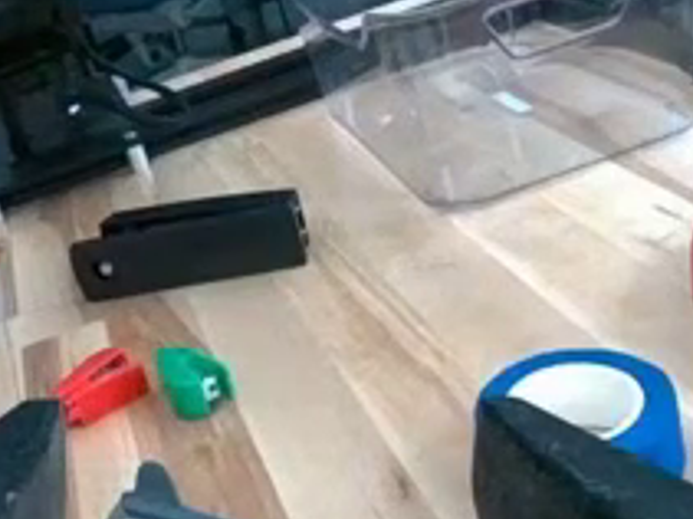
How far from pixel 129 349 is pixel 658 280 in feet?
0.77

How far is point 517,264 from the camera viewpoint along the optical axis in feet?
1.60

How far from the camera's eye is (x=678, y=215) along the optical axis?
1.623 ft

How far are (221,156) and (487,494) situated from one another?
2.041 feet

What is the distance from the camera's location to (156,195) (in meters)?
0.67

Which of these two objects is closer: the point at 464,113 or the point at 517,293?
the point at 517,293

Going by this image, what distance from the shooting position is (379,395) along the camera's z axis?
1.376 ft

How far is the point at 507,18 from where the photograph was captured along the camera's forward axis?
1.671 feet

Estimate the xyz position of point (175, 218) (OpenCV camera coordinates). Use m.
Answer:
(-0.091, -0.022, 0.556)

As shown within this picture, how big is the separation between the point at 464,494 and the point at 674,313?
0.12 meters

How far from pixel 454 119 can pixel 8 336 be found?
25.3cm

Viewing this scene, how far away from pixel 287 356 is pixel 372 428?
0.07 m

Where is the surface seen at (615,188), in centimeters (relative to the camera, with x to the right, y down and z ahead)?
(12.5, -3.4, 53.0)

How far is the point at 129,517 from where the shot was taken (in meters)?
0.35

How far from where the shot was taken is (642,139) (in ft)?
1.85

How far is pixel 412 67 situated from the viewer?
509 millimetres

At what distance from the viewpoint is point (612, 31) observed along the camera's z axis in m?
0.53

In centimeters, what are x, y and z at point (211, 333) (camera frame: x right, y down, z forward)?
(-6.4, 3.5, 49.4)

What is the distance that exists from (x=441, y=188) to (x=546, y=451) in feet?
1.50
